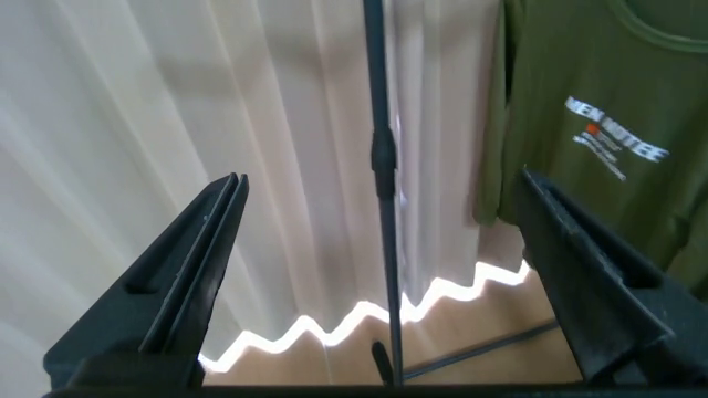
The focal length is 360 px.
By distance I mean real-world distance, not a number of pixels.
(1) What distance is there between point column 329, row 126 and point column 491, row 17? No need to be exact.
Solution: 32cm
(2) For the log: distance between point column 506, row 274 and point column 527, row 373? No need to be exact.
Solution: 27cm
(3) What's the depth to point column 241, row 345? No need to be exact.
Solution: 100cm
